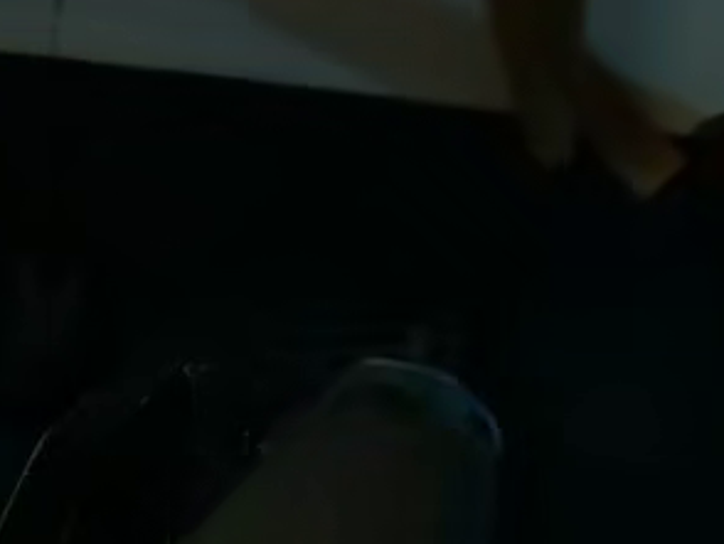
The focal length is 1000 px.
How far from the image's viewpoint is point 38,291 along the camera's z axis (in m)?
0.624

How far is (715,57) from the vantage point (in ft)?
1.914

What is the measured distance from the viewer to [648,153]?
22.98 inches

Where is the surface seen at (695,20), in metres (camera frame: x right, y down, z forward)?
(0.201, -0.151, 0.587)

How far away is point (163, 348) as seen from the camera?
2.019 feet

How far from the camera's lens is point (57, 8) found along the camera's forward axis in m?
0.635

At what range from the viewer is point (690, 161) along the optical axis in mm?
574

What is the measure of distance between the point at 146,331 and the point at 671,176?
1.086 ft

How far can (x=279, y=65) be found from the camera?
2.035ft

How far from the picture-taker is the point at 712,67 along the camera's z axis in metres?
0.583

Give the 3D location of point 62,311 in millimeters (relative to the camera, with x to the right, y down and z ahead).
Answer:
(-183, 24, 622)

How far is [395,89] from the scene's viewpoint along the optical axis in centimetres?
61.2

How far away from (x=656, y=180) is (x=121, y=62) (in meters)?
0.339

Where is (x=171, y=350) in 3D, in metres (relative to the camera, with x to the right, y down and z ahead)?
(-0.116, 0.048, 0.615)
